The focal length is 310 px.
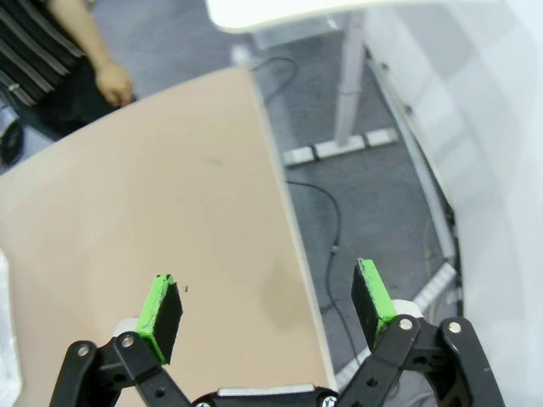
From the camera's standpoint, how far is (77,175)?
1.445 feet

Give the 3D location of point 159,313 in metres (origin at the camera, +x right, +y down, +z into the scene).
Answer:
(-0.042, 0.039, 0.105)

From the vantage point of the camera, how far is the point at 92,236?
40.7cm

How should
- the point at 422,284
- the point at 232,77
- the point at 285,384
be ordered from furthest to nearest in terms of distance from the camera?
the point at 422,284, the point at 232,77, the point at 285,384

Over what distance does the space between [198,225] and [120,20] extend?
7.932 ft

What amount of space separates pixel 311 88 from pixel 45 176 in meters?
1.310

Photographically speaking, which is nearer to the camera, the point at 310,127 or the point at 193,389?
the point at 193,389

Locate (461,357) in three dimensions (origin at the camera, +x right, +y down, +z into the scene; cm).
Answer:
(5.5, 4.3, 7.0)

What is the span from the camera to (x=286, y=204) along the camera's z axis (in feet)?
1.265

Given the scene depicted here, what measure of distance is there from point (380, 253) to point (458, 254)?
1.152 feet

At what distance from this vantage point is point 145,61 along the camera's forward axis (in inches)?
66.68

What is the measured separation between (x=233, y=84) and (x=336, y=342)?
1105mm

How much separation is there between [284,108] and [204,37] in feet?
2.581

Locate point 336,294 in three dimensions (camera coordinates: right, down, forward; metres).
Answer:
(0.271, 0.359, 1.242)

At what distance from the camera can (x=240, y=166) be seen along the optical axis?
406 millimetres

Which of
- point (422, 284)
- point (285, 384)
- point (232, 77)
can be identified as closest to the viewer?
point (285, 384)

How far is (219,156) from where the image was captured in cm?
41.4

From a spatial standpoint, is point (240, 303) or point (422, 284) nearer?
point (240, 303)

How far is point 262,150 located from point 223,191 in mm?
76

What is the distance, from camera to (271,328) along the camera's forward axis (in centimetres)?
34.8

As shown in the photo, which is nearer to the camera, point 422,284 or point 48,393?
point 48,393

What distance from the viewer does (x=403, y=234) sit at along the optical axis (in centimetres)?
126.4

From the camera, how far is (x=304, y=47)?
61.17 inches
